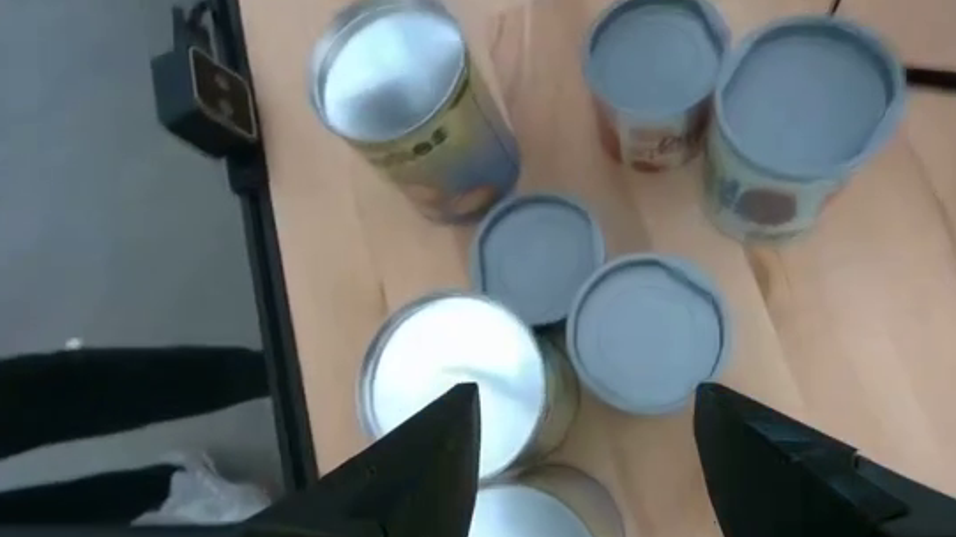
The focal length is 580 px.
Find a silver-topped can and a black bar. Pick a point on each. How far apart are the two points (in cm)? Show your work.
Silver-topped can: at (811, 90), depth ≈ 21.4 cm
Black bar: at (925, 78), depth ≈ 28.2 cm
Difference across the image ≈ 9.5 cm
Depth difference = 28.2 - 21.4 = 6.8 cm
Straight-line distance = √(difference across the image² + depth difference²) = √(9.5² + 6.8²) = 11.7 cm
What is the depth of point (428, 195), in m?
0.27
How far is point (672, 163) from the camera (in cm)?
28.8
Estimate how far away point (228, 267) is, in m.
1.25
